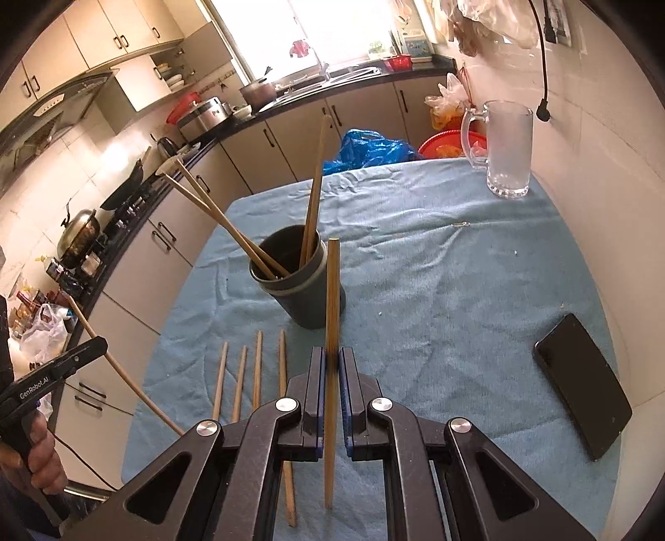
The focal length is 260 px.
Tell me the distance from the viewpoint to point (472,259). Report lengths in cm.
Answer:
28.8 cm
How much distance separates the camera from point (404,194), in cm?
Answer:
40.8 cm
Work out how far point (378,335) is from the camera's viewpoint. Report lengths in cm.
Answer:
27.8 cm
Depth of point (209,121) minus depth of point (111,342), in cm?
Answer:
49.6 cm
